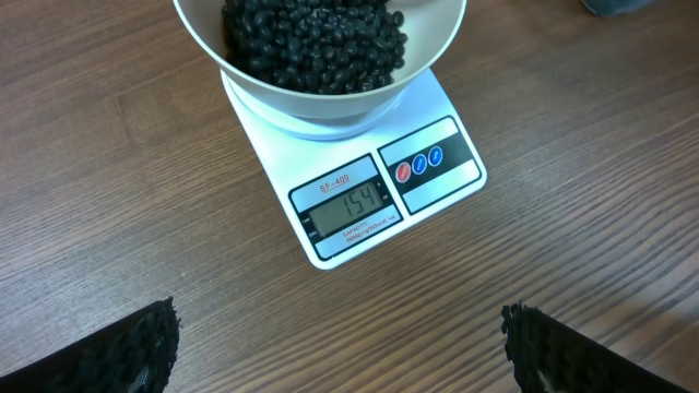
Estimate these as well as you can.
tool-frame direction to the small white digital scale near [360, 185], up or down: down
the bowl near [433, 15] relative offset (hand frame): 5.5 centimeters right, then 7.8 centimeters up, then 19.2 centimeters forward
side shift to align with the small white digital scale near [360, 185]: 0.8 centimeters right
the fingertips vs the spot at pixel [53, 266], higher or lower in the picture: lower
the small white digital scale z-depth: 25.7 centimeters
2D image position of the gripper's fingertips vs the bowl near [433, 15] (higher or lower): lower
